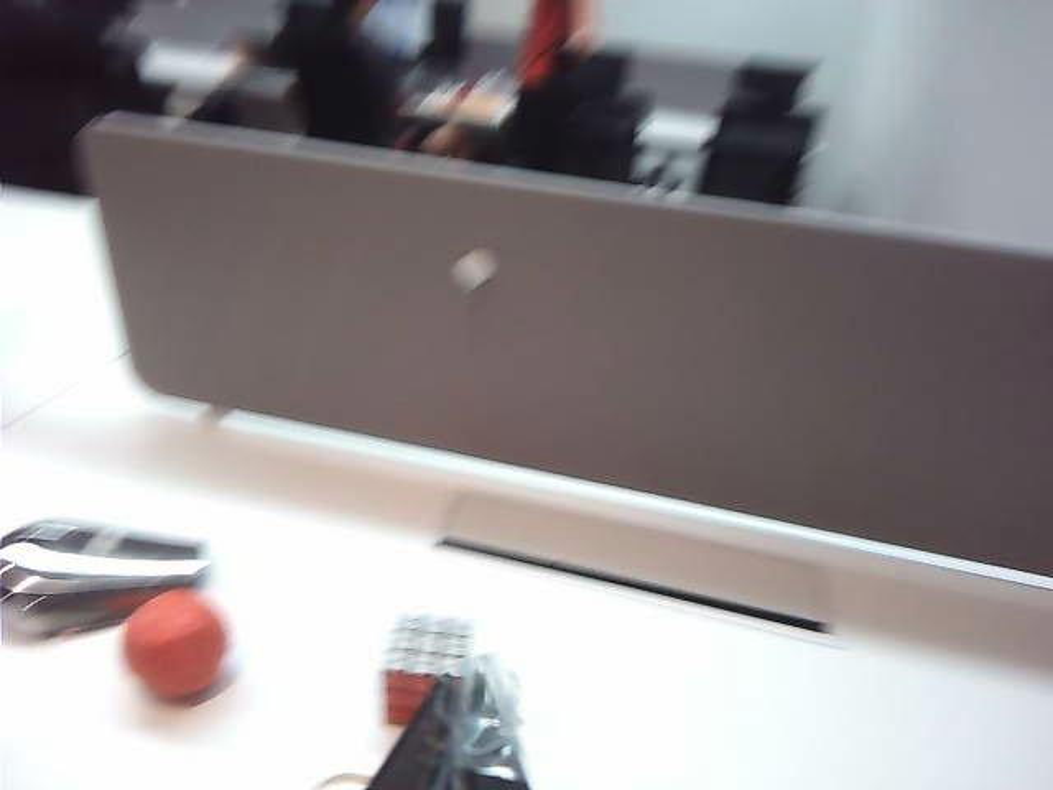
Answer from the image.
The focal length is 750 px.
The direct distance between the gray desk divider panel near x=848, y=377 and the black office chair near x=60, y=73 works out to 1.877 meters.
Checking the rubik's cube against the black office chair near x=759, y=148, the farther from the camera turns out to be the black office chair.
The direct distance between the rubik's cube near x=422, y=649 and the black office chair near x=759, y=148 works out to 1.791 meters.
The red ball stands 0.070 meters high.
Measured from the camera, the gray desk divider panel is 0.693 meters away.
